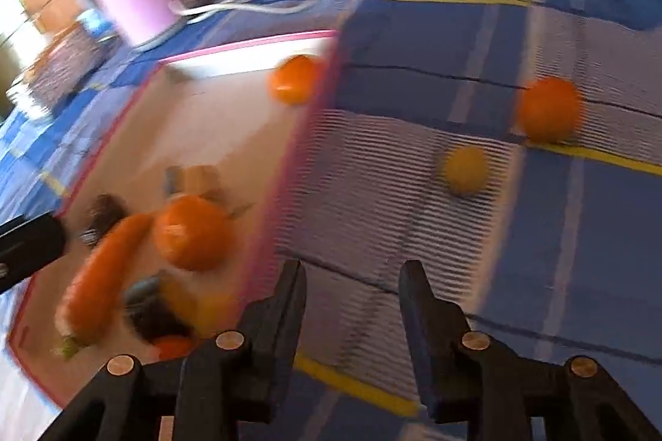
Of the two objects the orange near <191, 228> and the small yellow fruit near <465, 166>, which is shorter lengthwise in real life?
The small yellow fruit.
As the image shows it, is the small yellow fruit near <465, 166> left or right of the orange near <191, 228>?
Right.
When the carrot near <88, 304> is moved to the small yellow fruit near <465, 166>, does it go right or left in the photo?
Right.
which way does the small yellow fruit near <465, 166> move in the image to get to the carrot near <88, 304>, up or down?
Down.
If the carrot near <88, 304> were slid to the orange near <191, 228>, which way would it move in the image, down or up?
Up.
